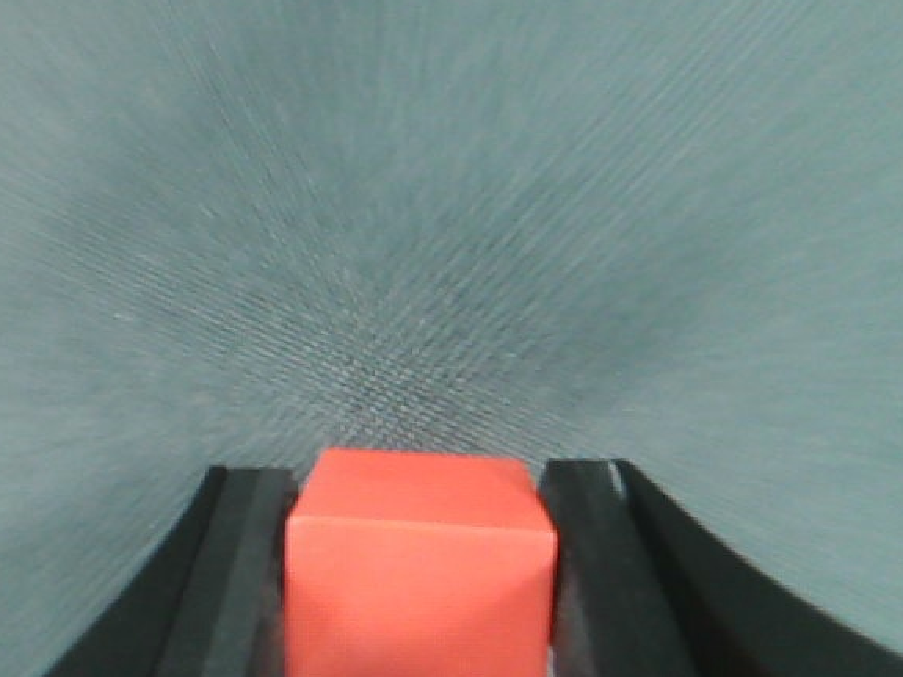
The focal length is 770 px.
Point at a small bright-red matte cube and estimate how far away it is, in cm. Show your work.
Position in the image: (420, 563)
Edges: (286, 578), (552, 578)
Apparent size = 552 - 286 = 266 px
Actual size ≈ 3.3 cm
Distance = focal length · actual size / apparent size = 770 · 3.3 / 266 = 9.6 cm
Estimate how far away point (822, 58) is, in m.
0.173
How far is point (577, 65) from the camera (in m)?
0.169
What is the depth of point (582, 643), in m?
0.081
